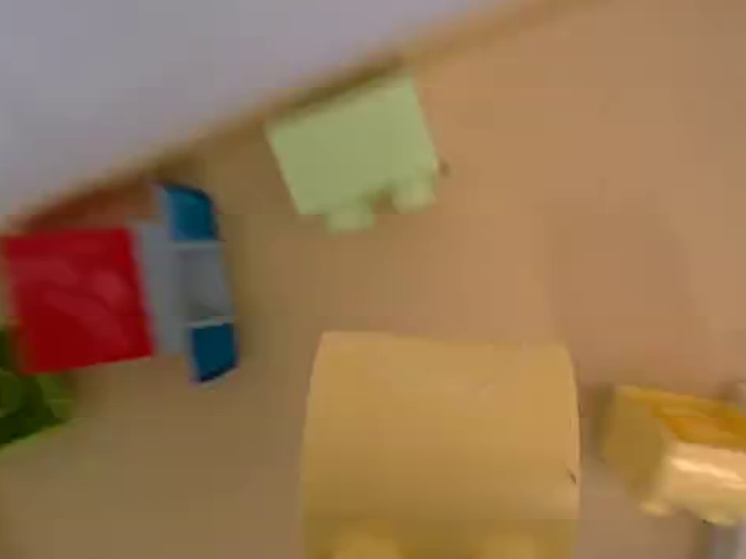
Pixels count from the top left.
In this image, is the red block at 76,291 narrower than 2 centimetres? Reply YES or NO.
NO
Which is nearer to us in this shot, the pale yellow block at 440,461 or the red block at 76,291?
The pale yellow block
